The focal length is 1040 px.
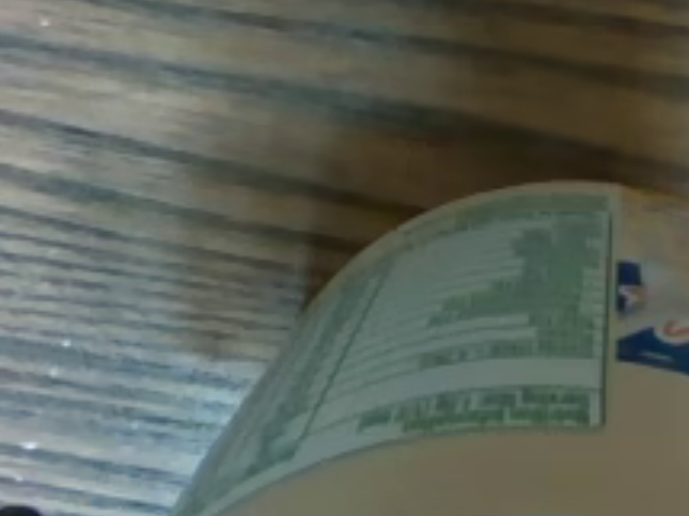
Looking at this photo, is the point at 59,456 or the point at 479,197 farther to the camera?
the point at 59,456

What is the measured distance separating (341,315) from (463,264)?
0.012 m

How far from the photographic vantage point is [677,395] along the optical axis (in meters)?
0.069

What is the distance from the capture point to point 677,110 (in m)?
0.101

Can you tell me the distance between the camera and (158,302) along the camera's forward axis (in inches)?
4.87

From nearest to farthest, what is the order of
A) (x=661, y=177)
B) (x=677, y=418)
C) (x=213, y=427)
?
(x=677, y=418) → (x=661, y=177) → (x=213, y=427)

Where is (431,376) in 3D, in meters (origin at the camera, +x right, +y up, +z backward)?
(0.006, -0.008, -0.075)

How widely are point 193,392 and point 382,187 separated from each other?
34mm

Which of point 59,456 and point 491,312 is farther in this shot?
point 59,456

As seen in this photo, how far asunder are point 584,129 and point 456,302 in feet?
0.099

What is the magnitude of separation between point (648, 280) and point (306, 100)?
43mm

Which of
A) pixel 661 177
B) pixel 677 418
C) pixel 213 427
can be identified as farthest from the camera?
pixel 213 427

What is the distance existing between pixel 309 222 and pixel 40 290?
0.032m

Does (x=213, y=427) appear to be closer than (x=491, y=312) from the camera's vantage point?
No

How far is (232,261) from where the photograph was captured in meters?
0.120

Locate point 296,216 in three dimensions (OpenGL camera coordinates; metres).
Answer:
(-0.005, 0.005, -0.116)

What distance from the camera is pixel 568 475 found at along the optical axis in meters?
0.063

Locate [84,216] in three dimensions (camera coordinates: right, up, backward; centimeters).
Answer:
(-2.7, 0.5, -12.1)

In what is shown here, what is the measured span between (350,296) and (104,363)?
42 mm

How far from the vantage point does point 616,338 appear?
0.075 metres

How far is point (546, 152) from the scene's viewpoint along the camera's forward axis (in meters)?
0.106

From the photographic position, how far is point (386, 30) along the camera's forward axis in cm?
10.5

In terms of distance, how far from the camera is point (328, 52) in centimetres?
10.8
